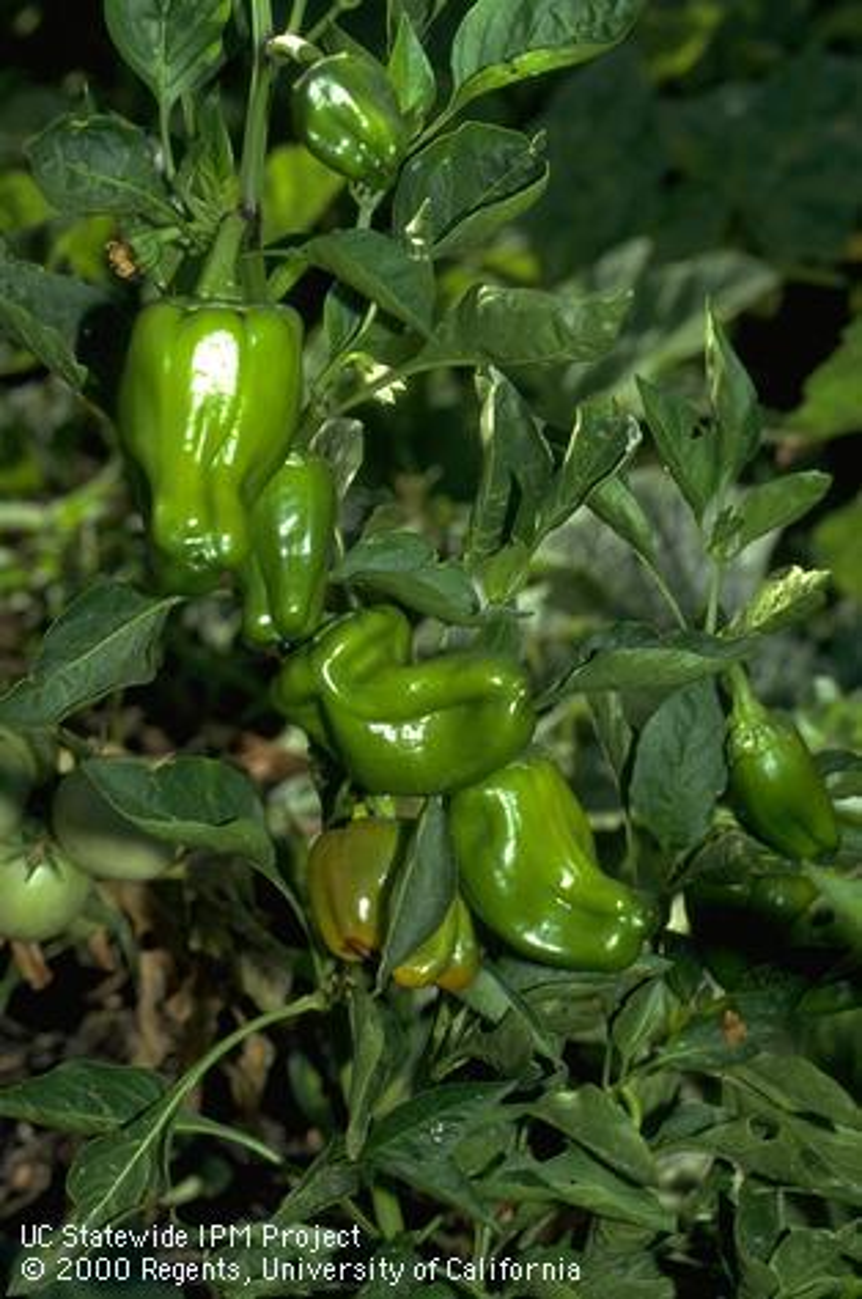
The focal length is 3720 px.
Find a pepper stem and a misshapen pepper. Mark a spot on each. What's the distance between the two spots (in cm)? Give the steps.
Pepper stem: at (223, 262), depth: about 125.1 cm
Misshapen pepper: at (210, 424), depth: about 125.5 cm
Difference in the image plane: about 5.4 cm
Depth difference = 125.5 - 125.1 = 0.4 cm
Straight-line distance = sqrt(difference in the image plane^2 + depth difference^2) = sqrt(5.4^2 + 0.4^2) = 5.4 cm
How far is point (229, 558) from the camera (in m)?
1.264
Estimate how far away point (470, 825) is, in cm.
133.6
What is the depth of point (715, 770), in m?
1.372
